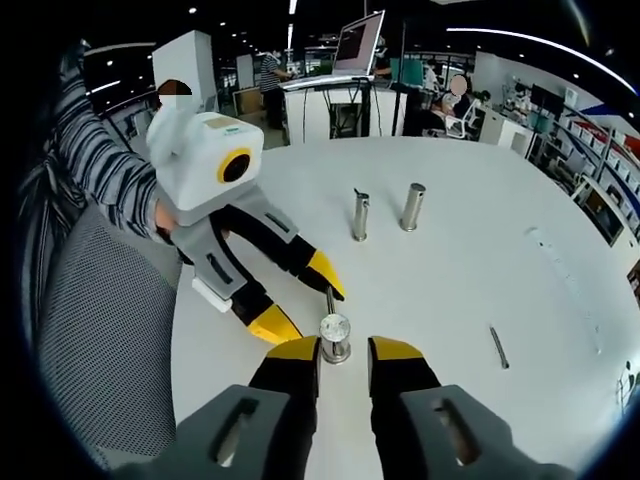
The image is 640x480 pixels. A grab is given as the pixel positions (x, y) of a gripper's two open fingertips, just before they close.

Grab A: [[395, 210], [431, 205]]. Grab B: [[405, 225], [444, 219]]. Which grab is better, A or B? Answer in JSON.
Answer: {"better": "A", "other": "misses"}

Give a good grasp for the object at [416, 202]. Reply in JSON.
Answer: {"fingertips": [[397, 202], [428, 211]]}

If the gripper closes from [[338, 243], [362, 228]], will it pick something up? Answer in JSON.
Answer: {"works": false, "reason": "finger_hits_object"}

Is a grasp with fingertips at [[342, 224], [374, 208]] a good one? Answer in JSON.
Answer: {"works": true}

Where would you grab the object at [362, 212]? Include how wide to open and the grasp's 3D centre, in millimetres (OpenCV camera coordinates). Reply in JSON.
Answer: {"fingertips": [[345, 219], [369, 210]], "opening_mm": 35, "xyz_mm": [29, -36, 248]}

